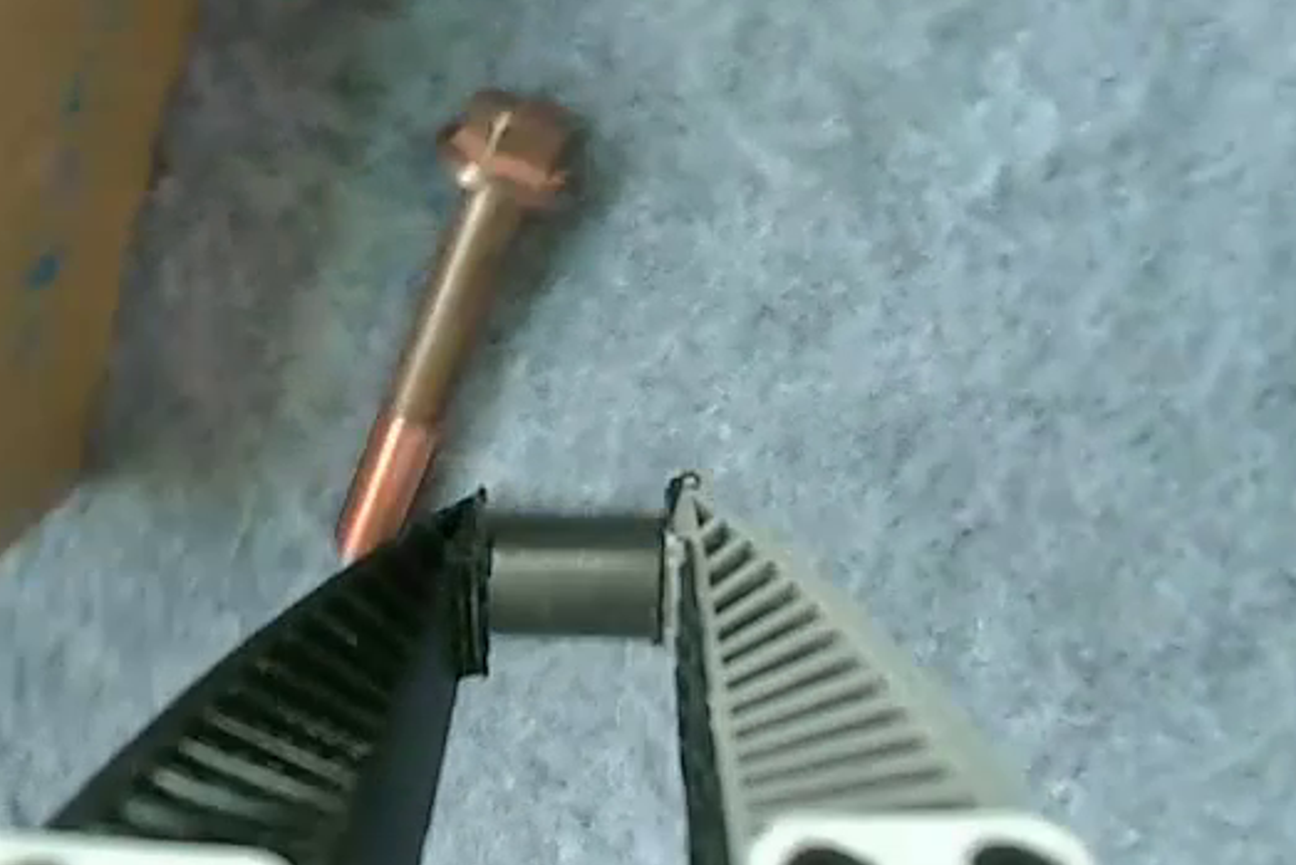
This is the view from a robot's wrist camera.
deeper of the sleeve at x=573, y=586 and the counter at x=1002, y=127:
The counter.
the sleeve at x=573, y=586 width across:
13 millimeters.
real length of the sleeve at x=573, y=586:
19 millimeters.
